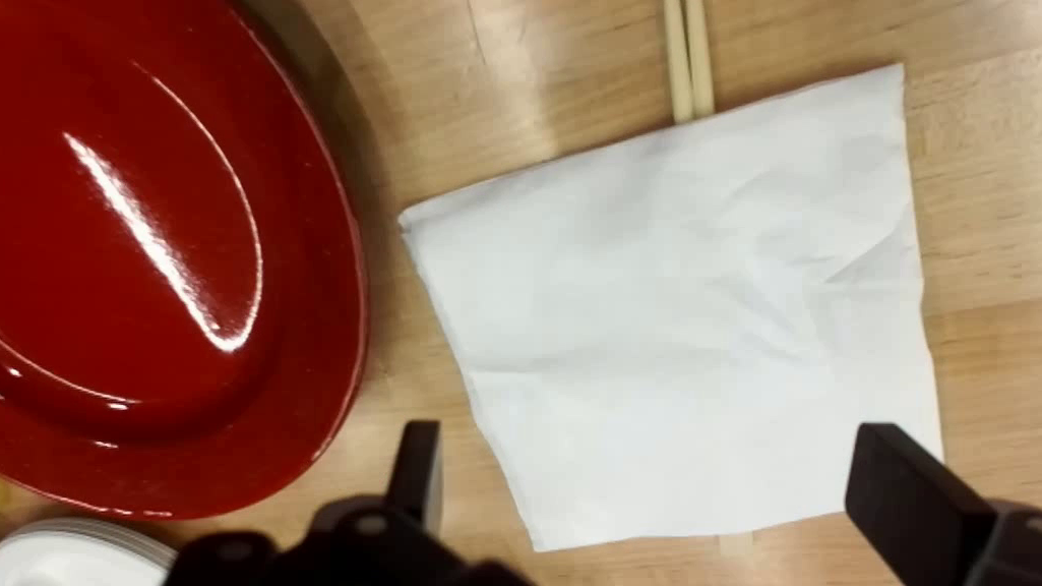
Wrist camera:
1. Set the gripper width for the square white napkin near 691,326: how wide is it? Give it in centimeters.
Around 16.8 cm
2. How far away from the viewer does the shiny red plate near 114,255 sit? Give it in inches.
Around 12.4 in
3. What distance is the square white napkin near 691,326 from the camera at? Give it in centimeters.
Around 26.8 cm
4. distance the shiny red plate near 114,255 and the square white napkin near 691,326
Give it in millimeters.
Around 239 mm
